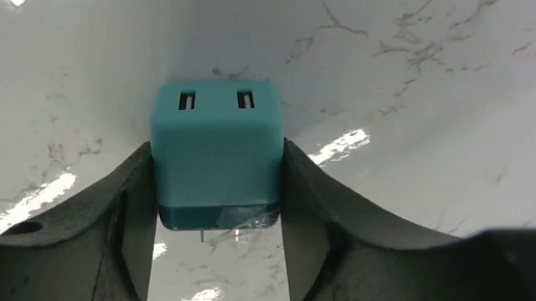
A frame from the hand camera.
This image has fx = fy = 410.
- will need to grip the blue cube plug, how wide is it
I need it in metres. Just the number.
= 0.039
- i need the depth for the blue cube plug
I need it in metres. Just the number.
= 0.119
